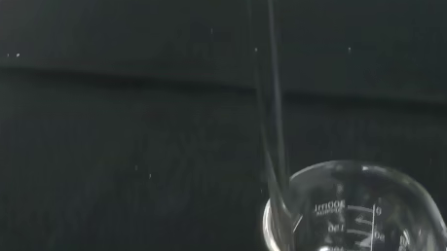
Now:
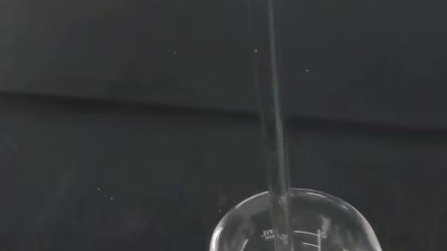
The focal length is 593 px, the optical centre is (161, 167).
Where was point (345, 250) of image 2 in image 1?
[402, 227]
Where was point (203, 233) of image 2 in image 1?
[244, 212]
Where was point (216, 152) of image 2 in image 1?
[257, 131]
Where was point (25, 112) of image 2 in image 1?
[61, 90]
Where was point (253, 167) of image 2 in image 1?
[295, 146]
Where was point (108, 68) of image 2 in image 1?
[144, 47]
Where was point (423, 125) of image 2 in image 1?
out of view
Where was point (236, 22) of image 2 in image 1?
[275, 0]
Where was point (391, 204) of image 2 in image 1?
[441, 185]
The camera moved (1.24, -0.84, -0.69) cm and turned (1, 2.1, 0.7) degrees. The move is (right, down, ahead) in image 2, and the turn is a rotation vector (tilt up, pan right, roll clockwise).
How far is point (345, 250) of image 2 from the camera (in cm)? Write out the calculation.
Same point in image 1: (402, 227)
Lens distortion: small
Corrected for the turn = (402, 227) rotated by (-1, -2.1, -0.7) degrees = (378, 234)
Disparity in x = 378 − 345 = 33 px
Pixels from centre = 378 − 161 = 217 px
Depth = (focal length × move right − pixels from centre × move ahead) ÷ disparity = (593 × 1.24 − 217 × (-0.69)) ÷ 33 = (735.32 − (-149.73)) ÷ 33 = 885.05 ÷ 33 = 26.8 cm
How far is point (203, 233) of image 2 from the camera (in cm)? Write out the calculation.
Same point in image 1: (244, 212)
Lens distortion: small
Corrected for the turn = (244, 212) rotated by (-1, -2.1, -0.7) degrees = (223, 221)
Disparity in x = 223 − 203 = 20 px
Pixels from centre = 223 − 161 = 62 px
Depth = (focal length × move right − pixels from centre × move ahead) ÷ disparity = (593 × 1.24 − 62 × (-0.69)) ÷ 20 = (735.32 − (-42.78)) ÷ 20 = 778.1 ÷ 20 = 38.9 cm
